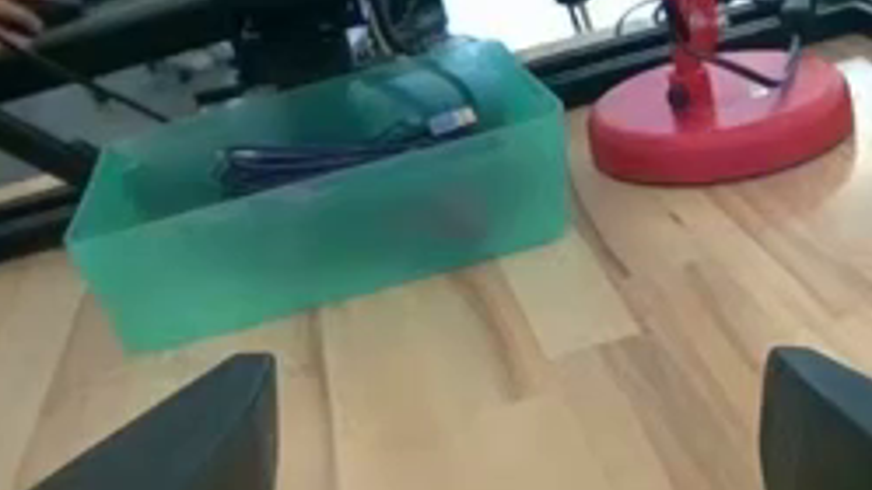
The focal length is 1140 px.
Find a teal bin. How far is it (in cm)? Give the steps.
Pixel: (201, 260)
Edge pixels: (75, 260), (561, 124)
Size in pixels = sqrt((561 - 75)^2 + (260 - 124)^2) = 505 px
Physical size ≈ 24.3 cm
Depth = focal length * physical size / size in pixels = 1140 * 24.3 / 505 = 54.9 cm
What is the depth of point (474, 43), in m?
0.700
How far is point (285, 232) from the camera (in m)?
0.557
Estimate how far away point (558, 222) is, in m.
0.578
